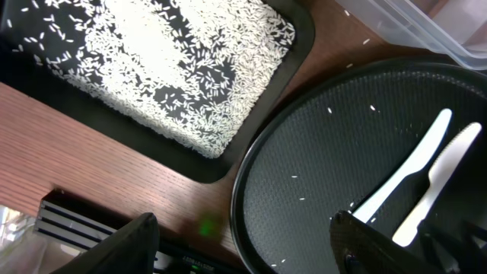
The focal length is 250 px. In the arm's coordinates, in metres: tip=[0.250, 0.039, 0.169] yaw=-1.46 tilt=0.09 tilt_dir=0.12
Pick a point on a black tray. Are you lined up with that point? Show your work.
Black tray: pixel (23, 75)
Going straight down, the gripper lands at: (244, 109)
Error right in the picture ≈ -0.218 m
Error up in the picture ≈ 0.034 m
Picture right, in the arm's axes = (cos(yaw), sin(yaw)) = (cos(-1.46), sin(-1.46)) = (0.111, -0.994)
Picture up, in the arm's axes = (-sin(yaw), cos(yaw)) = (0.994, 0.111)
Move = error right × picture right + error up × picture up = -0.218 × (0.111, -0.994) + 0.034 × (0.994, 0.111) = (0.010, 0.220) m
New position = tip + move = (0.250, 0.039) + (0.010, 0.220) = (0.260, 0.259) m
Distance to move = √(0.010² + 0.220²) = 0.220 m
Lined up (within 0.02 m)? 0.220 ≥ 0.02, so no
